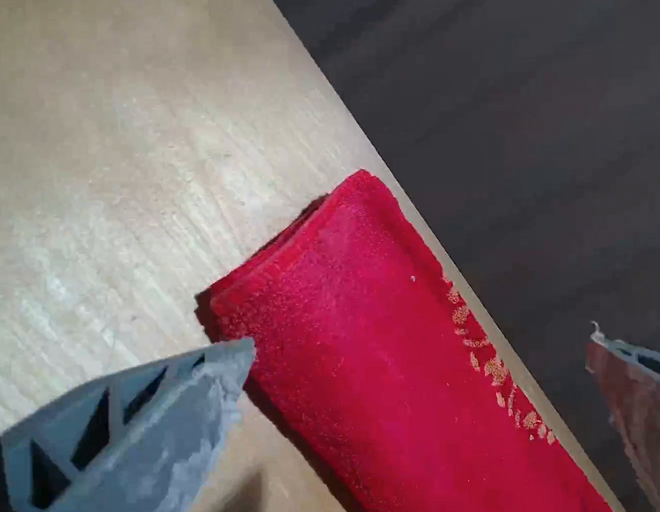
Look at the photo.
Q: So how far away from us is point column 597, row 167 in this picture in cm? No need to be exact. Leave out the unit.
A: 85
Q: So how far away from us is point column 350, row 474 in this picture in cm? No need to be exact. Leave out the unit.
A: 20
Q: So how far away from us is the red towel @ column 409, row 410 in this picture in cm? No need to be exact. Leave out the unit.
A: 24
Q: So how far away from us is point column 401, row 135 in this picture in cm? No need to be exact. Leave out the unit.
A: 95
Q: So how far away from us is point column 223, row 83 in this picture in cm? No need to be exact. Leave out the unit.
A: 29
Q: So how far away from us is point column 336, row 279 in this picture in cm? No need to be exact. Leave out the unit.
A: 24
